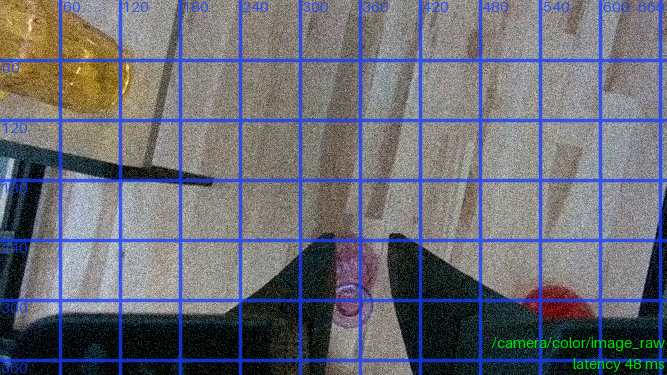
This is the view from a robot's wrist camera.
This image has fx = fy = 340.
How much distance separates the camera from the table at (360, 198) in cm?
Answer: 39.7 centimeters.
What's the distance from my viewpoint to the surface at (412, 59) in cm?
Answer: 39.5 centimeters.
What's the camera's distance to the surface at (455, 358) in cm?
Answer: 6.2 centimeters.
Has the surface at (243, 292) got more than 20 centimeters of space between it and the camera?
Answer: Yes.
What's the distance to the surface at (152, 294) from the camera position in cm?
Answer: 40.1 centimeters.
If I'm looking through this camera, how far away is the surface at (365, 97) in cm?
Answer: 39.6 centimeters.
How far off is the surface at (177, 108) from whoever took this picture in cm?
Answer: 39.9 centimeters.
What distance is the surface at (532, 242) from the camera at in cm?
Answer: 39.4 centimeters.
